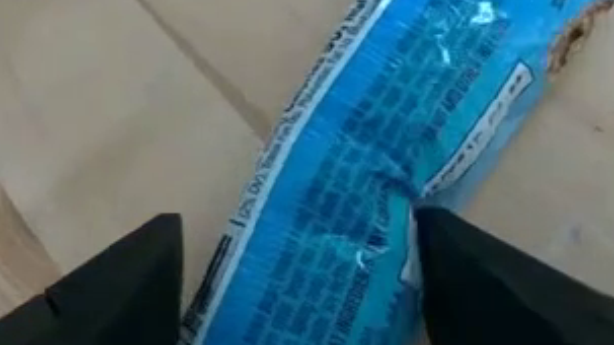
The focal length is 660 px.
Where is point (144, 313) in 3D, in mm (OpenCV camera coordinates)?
(-20, 17, 79)

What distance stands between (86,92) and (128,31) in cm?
1.5

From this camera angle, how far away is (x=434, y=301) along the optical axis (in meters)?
0.100

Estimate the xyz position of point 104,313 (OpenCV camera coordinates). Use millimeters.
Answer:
(-22, 15, 70)

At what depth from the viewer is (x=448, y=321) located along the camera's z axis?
95 mm

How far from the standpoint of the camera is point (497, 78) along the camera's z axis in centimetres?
9.9

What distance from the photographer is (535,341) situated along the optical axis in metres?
0.073

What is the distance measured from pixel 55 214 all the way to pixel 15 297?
0.052ft

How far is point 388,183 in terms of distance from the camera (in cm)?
9.6

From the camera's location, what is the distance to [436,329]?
99 millimetres

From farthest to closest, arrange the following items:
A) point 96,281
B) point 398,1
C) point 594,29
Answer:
1. point 594,29
2. point 398,1
3. point 96,281

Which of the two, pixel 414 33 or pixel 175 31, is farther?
pixel 175 31

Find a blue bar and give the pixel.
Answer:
[371, 246]

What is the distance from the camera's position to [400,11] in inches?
3.85

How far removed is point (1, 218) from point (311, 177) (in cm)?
6.2

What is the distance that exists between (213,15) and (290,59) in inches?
0.71

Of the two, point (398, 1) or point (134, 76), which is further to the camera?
point (134, 76)

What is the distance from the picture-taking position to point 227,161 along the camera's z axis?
0.383ft
